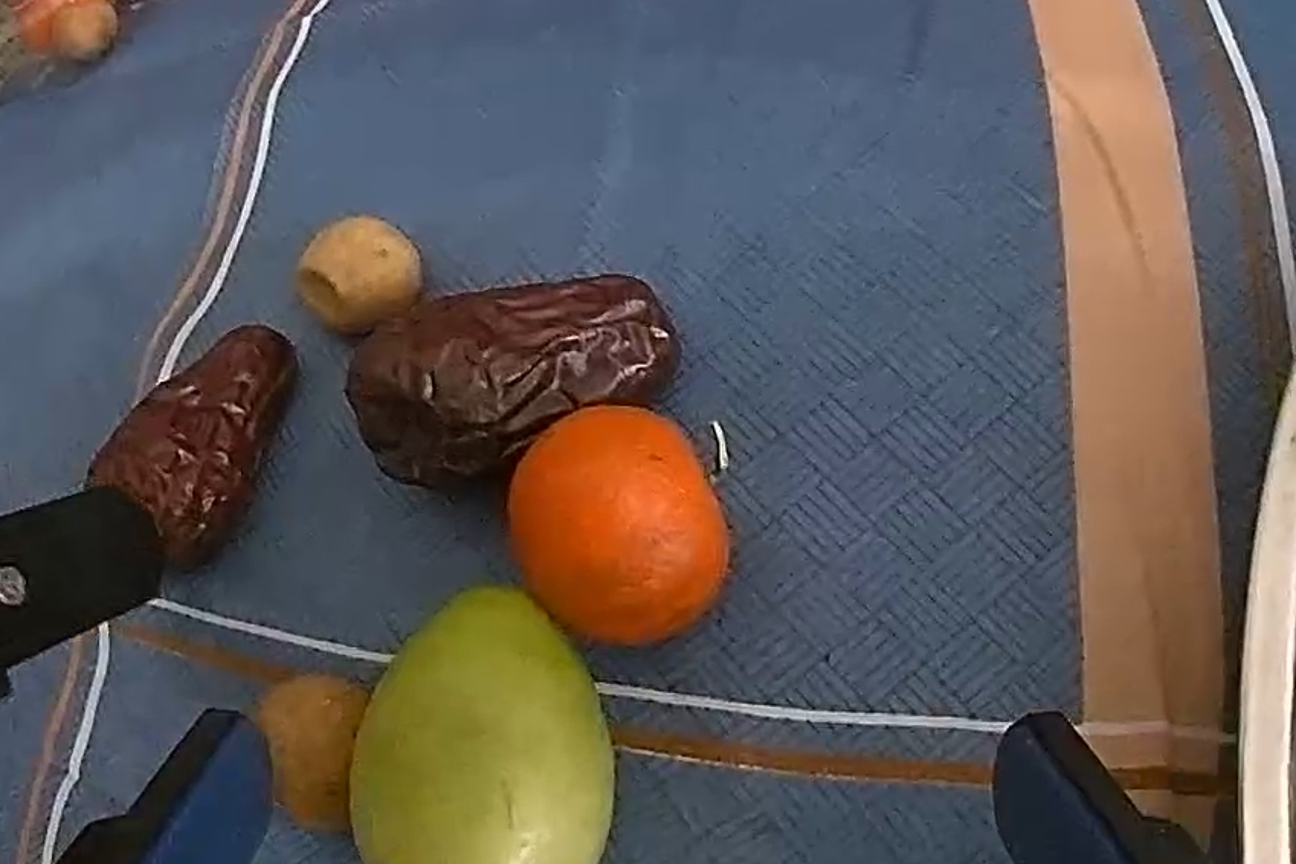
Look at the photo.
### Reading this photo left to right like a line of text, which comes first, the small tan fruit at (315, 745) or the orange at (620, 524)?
the small tan fruit

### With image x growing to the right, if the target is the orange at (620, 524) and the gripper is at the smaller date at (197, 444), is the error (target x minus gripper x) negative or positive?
positive

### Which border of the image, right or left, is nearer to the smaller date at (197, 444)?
left

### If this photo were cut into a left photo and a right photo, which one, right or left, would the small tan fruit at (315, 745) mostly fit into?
left

